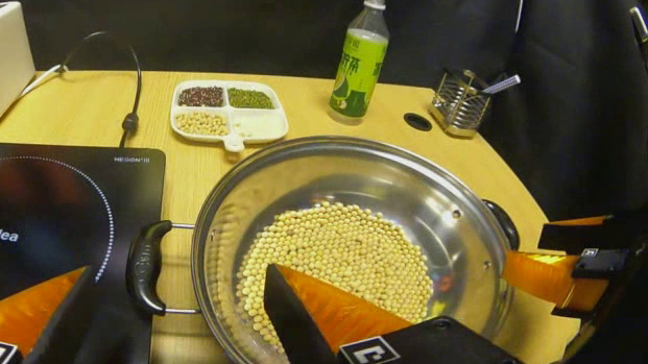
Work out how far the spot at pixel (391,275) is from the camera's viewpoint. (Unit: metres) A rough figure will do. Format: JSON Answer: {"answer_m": 0.29}
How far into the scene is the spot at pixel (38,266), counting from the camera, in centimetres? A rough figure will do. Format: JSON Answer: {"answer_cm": 16}
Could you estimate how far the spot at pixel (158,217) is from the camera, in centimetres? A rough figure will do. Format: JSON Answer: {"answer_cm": 23}
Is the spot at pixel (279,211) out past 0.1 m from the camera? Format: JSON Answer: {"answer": true}
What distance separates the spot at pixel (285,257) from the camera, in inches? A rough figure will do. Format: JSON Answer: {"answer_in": 11}
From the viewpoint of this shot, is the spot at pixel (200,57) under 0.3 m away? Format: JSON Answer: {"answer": false}
